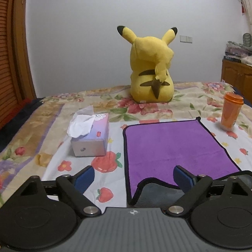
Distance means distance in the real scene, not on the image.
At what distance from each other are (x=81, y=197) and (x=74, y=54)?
1724 mm

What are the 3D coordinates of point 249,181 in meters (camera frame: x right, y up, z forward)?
(0.277, -0.122, 0.218)

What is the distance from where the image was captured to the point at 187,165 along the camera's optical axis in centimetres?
31.5

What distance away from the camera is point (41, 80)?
155.6 centimetres

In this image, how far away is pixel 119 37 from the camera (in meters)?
1.39

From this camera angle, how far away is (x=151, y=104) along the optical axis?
2.241 ft

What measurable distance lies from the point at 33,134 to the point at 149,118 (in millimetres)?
477

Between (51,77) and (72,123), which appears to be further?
(51,77)

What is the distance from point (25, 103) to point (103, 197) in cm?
75.4

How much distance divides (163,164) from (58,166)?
26.7 centimetres

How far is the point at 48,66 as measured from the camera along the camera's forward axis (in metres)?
1.48

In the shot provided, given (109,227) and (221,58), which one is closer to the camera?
(109,227)

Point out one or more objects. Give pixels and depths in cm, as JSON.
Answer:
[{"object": "yellow Pikachu plush", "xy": [150, 71], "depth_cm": 66.6}, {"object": "orange cup", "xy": [231, 111], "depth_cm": 39.9}, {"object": "tissue box", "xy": [89, 136], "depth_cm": 35.6}, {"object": "purple towel", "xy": [170, 144], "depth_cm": 39.3}]

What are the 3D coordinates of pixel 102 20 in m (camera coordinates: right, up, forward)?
(-0.274, 1.174, 1.269)

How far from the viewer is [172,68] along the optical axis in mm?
1609

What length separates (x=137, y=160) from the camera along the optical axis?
13.74 inches

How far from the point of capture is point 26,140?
0.45m

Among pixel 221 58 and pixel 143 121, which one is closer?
pixel 143 121
